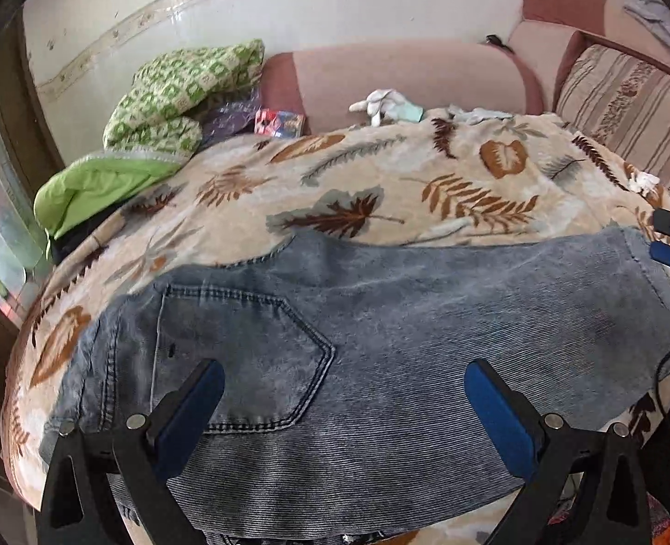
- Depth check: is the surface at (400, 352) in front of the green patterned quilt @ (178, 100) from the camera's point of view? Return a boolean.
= true
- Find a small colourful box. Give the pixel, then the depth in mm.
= (279, 124), 577 millimeters
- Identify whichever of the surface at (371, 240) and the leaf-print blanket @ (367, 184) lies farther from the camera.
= leaf-print blanket @ (367, 184)
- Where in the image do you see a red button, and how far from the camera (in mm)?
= not found
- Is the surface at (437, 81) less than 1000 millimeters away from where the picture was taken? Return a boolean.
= true
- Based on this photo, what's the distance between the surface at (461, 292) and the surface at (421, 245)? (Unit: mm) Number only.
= 77
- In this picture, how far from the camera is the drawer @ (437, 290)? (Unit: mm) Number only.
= no drawer in this image
